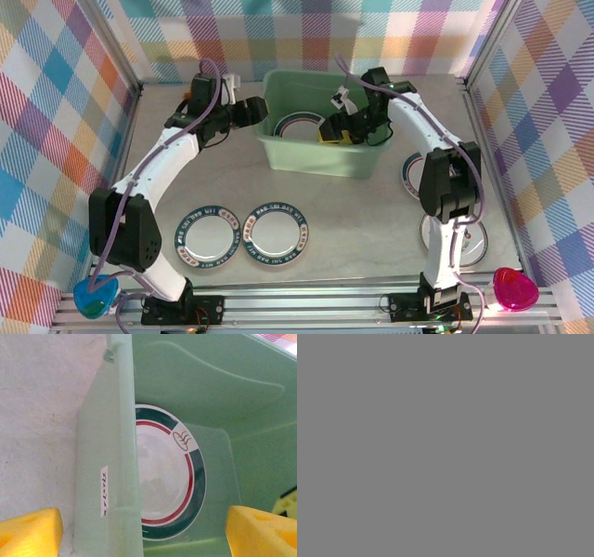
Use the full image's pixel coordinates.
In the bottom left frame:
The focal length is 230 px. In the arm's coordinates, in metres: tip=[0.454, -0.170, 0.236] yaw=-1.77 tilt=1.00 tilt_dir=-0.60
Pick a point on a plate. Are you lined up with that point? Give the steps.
Plate: pixel (168, 473)
Spot straight below the gripper: (48, 531)
Error right in the image ≈ 0.140 m
Error up in the image ≈ 0.074 m
Image right, in the arm's axes = (cos(yaw), sin(yaw)) = (cos(-1.77), sin(-1.77)) = (-0.198, -0.980)
Image up, in the arm's axes = (-sin(yaw), cos(yaw)) = (0.980, -0.198)
Move = error right * image right + error up * image up = 0.140 * (-0.198, -0.980) + 0.074 * (0.980, -0.198) = (0.045, -0.152) m
New position = tip + move = (0.454, -0.170) + (0.045, -0.152) = (0.499, -0.322) m
Length of the move = sqrt(0.045^2 + (-0.152)^2) = 0.159 m
Lined up (within 0.02 m)? 0.159 >= 0.02, so no
